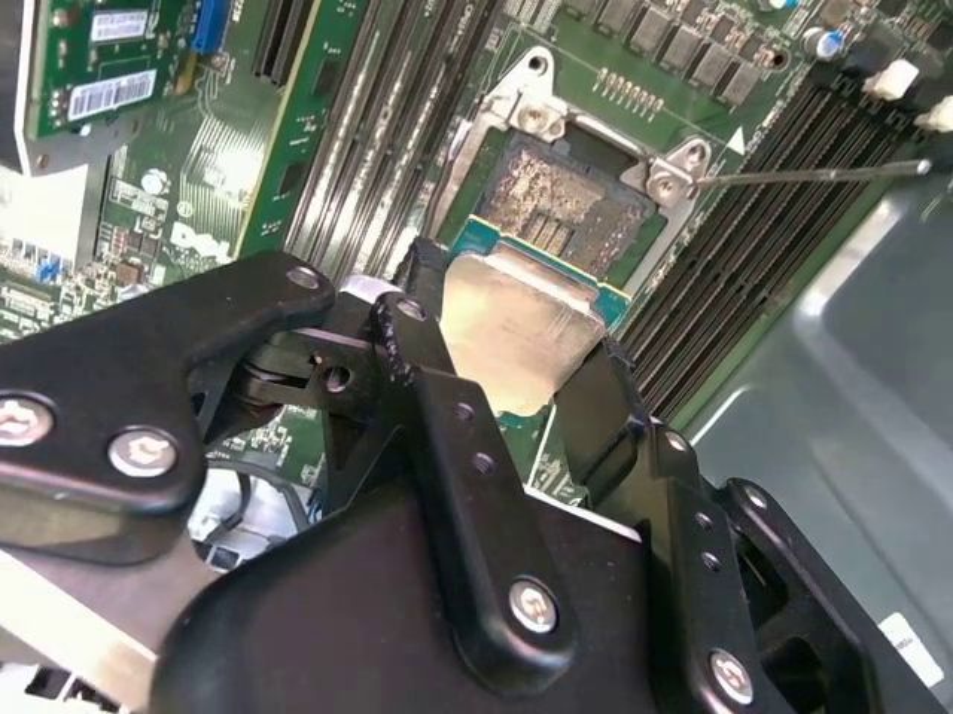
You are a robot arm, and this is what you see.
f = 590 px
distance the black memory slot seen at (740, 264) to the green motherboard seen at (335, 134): 138 mm
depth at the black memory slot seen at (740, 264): 199 mm
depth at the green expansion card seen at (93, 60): 117 mm
